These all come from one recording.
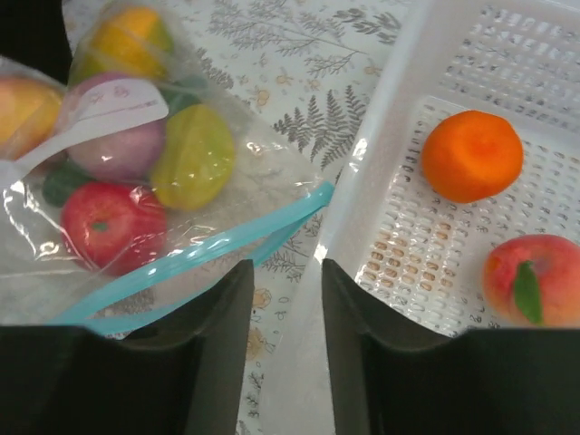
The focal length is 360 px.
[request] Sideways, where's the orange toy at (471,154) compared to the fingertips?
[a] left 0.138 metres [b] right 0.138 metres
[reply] [b] right 0.138 metres
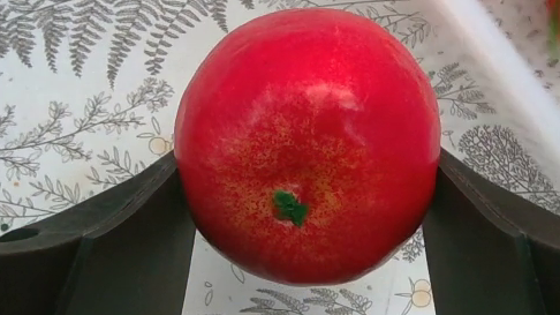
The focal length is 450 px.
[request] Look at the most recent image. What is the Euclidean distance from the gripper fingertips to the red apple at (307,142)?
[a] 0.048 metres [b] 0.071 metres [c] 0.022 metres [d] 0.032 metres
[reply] [a] 0.048 metres
